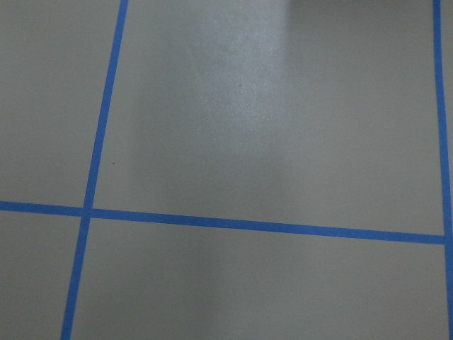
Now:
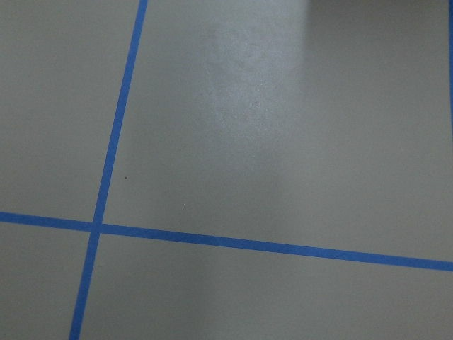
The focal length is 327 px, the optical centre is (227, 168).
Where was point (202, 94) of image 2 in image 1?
[186, 79]
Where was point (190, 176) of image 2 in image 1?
[177, 160]
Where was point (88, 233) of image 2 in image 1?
[79, 218]
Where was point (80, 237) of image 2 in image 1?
[70, 222]
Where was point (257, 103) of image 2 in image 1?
[241, 85]
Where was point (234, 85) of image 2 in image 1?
[218, 69]
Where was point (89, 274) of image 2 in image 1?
[81, 257]
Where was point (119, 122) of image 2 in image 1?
[106, 109]
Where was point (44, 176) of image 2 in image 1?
[35, 165]
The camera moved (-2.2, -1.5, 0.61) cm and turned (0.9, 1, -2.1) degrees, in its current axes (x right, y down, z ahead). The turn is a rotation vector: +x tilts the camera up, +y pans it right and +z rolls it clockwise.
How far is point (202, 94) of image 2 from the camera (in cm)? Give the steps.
Match in image 1: (186, 79)
Lens distortion: small
Without the rotation = (186, 79) rotated by (-0.9, -1, 2.1) degrees = (184, 83)
Shift in x = 184 - 202 = -18 px
Pixels from centre = 184 - 227 = -43 px
Depth = (focal length * move right - pixels from centre * move ahead) / shift = (327 * (-2.2) - (-43) * 0.61) / (-18) = (-719.4 - (-26.23)) / (-18) = -693.17 / (-18) = 38.5 cm
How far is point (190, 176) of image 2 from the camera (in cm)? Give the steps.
Match in image 1: (177, 160)
Lens distortion: small
Without the rotation = (177, 160) rotated by (-0.9, -1, 2.1) degrees = (171, 163)
Shift in x = 171 - 190 = -19 px
Pixels from centre = 171 - 227 = -56 px
Depth = (focal length * move right - pixels from centre * move ahead) / shift = (327 * (-2.2) - (-56) * 0.61) / (-19) = (-719.4 - (-34.16)) / (-19) = -685.24 / (-19) = 36.1 cm
